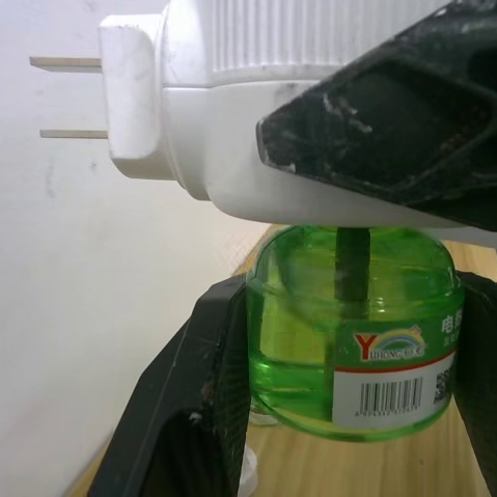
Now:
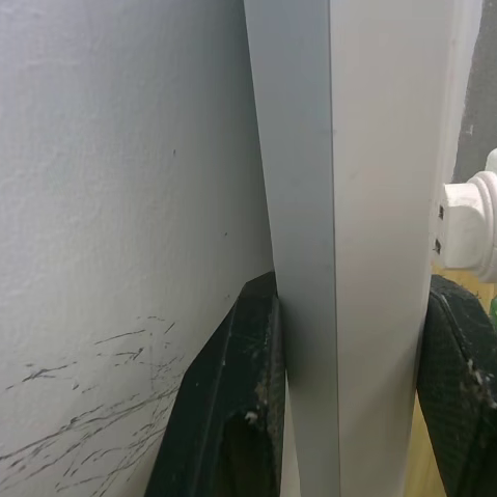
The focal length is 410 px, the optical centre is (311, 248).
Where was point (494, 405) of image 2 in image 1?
on the gripper
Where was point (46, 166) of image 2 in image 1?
out of view
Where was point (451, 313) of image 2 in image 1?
on the gripper
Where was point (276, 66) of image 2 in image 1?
out of view
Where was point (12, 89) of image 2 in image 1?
out of view
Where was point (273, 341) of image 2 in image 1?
on the gripper
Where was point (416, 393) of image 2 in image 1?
on the gripper
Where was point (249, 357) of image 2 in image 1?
on the gripper
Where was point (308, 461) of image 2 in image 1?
out of view
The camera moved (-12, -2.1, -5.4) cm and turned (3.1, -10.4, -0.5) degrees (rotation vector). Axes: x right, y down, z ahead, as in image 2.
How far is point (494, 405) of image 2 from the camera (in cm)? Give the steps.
Match in image 1: it moves with the camera, so can't triangulate
Depth ~ 5.7 cm
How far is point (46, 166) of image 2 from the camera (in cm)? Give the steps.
Match in image 1: out of view, so can't triangulate
Depth ~ 6.8 cm
